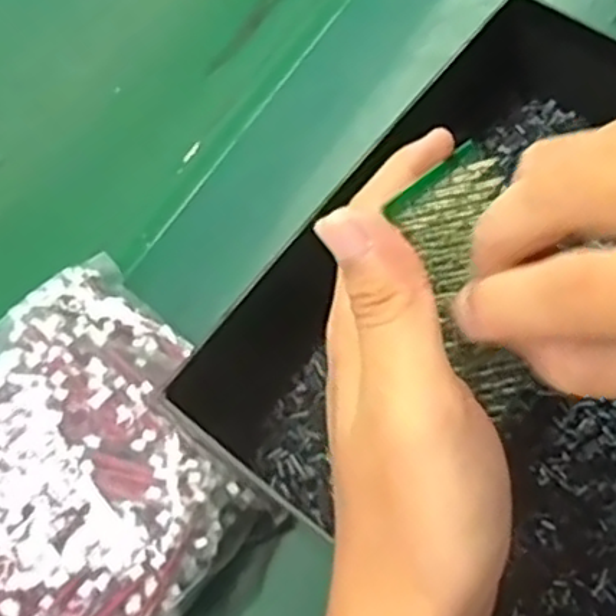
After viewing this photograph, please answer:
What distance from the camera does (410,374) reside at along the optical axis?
0.20 metres

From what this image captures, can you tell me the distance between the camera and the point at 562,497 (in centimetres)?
30.3

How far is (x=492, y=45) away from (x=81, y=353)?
0.24 m

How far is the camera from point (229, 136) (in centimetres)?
45.8

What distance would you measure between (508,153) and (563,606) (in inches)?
7.48

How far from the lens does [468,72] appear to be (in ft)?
1.25

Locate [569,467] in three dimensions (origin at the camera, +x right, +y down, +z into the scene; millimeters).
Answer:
(98, 58, 304)

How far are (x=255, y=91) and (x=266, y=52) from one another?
1.25 inches

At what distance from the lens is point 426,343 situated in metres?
0.20

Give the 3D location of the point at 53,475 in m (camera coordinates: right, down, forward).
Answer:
(-0.086, 0.055, 0.324)

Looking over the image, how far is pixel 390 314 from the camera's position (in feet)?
0.66

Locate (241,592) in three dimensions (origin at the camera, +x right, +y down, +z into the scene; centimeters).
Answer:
(-2.3, 11.2, 36.9)

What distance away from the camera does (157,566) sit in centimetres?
32.0

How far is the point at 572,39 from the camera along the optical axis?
33.8 cm

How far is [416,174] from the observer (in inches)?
9.86
